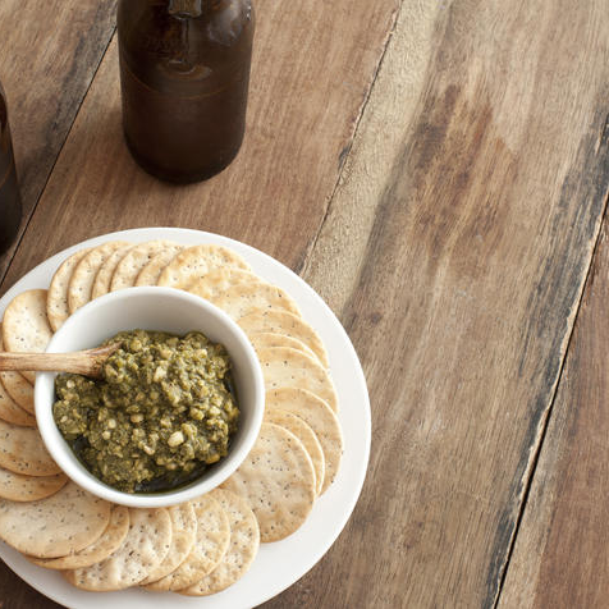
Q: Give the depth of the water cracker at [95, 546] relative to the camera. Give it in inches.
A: 24.8 in.
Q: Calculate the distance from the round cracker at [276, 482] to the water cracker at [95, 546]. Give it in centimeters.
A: 8.1 cm.
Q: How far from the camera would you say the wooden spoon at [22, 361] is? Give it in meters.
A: 0.606 m.
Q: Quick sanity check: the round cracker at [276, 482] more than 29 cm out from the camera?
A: Yes.
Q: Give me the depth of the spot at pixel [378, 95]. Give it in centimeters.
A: 79.2 cm.
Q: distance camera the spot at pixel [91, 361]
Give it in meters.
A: 0.619 m.
